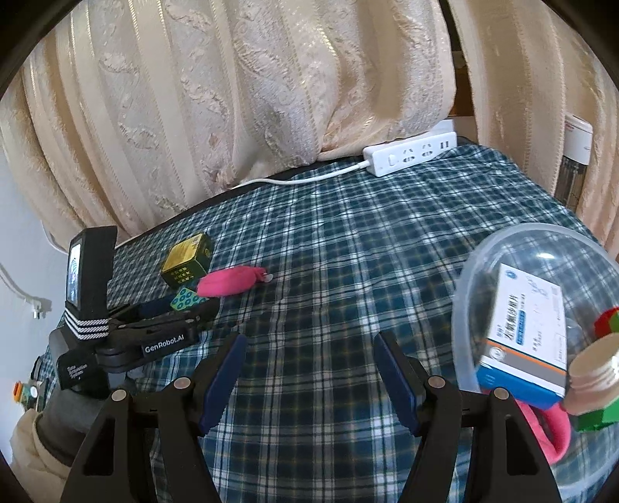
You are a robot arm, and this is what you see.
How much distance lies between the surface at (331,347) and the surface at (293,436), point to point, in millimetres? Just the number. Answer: 74
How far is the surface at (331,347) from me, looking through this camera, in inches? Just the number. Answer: 6.9
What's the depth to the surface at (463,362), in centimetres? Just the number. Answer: 10.5
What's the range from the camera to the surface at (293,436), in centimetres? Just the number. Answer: 13.4
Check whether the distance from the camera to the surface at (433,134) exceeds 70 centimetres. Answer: no
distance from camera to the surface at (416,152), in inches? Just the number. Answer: 12.9
